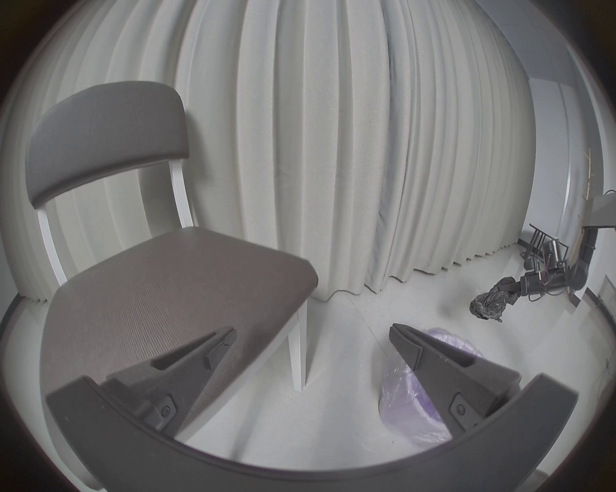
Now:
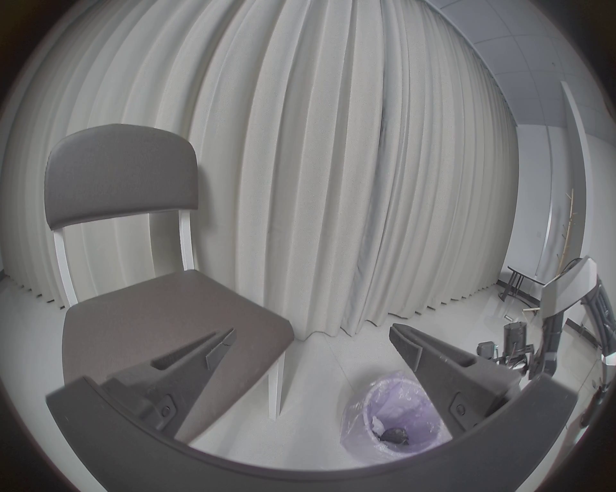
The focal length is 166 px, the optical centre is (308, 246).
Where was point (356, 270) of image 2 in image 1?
[378, 218]
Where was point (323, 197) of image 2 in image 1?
[334, 131]
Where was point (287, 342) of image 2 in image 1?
[308, 287]
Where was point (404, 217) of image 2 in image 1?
[425, 158]
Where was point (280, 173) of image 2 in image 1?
[281, 109]
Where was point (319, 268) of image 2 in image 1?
[337, 216]
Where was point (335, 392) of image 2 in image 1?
[364, 356]
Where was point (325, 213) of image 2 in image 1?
[338, 149]
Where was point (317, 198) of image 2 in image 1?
[327, 133]
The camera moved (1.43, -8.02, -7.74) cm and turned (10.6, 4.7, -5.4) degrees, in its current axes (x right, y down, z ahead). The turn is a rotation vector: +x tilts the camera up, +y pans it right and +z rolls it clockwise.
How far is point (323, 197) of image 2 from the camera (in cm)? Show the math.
Same point in image 1: (334, 131)
Lens distortion: too large to triangulate
Estimated depth: about 57.3 cm
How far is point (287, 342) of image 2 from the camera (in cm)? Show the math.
Same point in image 1: (308, 287)
Lens distortion: too large to triangulate
Estimated depth: about 25.2 cm
